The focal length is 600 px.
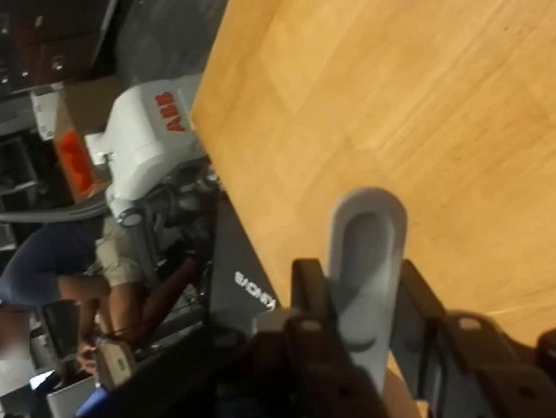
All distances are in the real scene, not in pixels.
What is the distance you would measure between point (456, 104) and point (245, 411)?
0.32 metres

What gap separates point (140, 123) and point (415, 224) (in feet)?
4.47

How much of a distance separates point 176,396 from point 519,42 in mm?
314

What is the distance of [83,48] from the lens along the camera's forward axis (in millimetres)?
3136

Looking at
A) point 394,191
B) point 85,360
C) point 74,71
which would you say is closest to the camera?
point 394,191

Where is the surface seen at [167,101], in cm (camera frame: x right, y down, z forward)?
(-32.3, -31.0, 174.0)

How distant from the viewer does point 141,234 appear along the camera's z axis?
251.1 cm

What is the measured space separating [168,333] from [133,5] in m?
1.63

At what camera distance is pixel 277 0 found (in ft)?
1.77

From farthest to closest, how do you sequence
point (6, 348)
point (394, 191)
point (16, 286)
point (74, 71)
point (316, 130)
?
point (74, 71), point (6, 348), point (16, 286), point (316, 130), point (394, 191)

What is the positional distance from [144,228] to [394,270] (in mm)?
2414

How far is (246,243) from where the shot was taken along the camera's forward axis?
72.27 inches

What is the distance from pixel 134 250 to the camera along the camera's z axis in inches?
99.96

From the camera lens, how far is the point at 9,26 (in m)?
2.57

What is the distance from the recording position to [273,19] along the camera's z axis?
1.815ft

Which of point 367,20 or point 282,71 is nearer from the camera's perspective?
point 367,20

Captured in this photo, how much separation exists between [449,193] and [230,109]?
32.7 centimetres

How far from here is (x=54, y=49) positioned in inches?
117.30

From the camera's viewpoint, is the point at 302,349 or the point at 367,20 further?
the point at 367,20

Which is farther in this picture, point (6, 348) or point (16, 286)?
point (6, 348)

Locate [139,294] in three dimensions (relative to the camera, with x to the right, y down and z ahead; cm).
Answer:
(-59.8, 36.6, 254.9)

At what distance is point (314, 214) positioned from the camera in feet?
1.96

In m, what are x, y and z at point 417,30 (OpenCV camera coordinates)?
(0.092, -0.118, 0.409)
